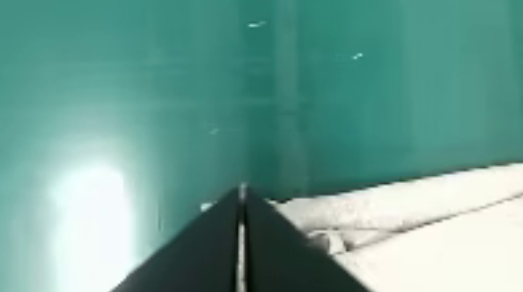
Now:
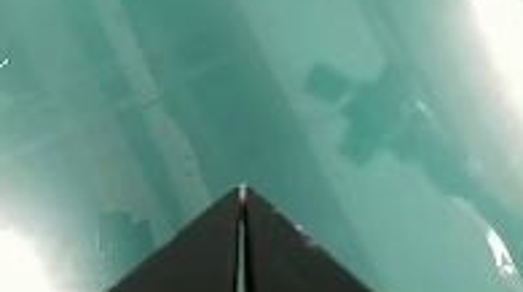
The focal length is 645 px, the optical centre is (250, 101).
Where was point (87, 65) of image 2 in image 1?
[435, 90]
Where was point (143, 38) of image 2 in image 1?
[492, 85]
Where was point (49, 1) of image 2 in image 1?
[422, 20]
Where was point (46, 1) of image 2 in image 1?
[419, 19]
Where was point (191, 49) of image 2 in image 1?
out of view
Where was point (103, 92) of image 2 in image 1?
[442, 119]
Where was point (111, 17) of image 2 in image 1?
[470, 55]
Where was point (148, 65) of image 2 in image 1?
[489, 111]
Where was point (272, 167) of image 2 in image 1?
out of view
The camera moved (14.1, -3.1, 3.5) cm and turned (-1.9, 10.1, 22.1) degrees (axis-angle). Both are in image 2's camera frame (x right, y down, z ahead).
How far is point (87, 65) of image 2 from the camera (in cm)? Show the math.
In image 1: (435, 90)
Lens distortion: small
With the camera's turn undone = (435, 90) rotated by (1.9, -10.1, -22.1) degrees = (299, 24)
Disparity in x = 299 - 87 = 212 px
Pixels from centre = 299 - 250 = 49 px
Depth = (focal length × move right - pixels from centre × move ahead) / disparity = (645 × 14.1 - 49 × 3.5) / 212 = (9094.5 - 171.5) / 212 = 8923 / 212 = 42.1 cm
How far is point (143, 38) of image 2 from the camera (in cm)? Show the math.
In image 1: (492, 85)
Lens distortion: small
With the camera's turn undone = (492, 85) rotated by (1.9, -10.1, -22.1) degrees = (346, 0)
Disparity in x = 346 - 143 = 203 px
Pixels from centre = 346 - 250 = 96 px
Depth = (focal length × move right - pixels from centre × move ahead) / disparity = (645 × 14.1 - 96 × 3.5) / 203 = (9094.5 - 336) / 203 = 8758.5 / 203 = 43.1 cm
